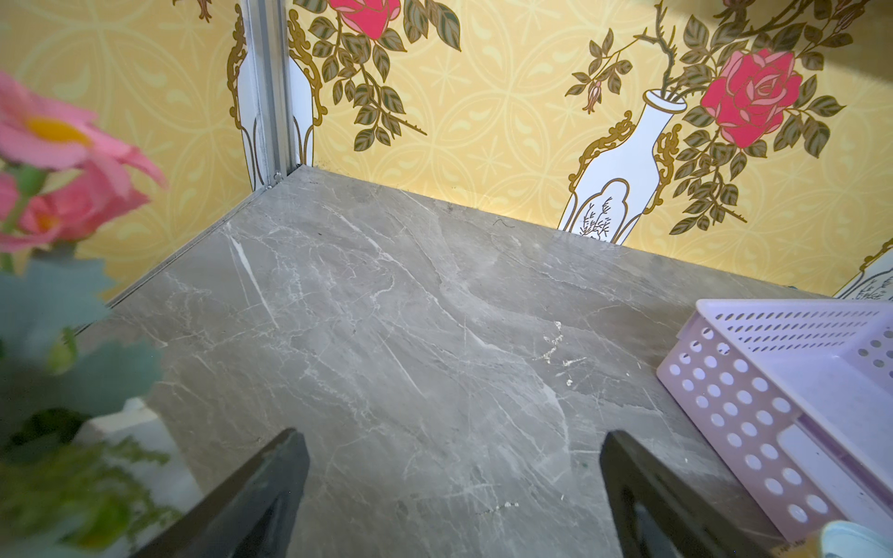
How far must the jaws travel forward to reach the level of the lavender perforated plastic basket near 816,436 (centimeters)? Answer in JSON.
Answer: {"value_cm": 6.9}
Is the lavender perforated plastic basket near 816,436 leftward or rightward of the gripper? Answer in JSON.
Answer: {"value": "right"}
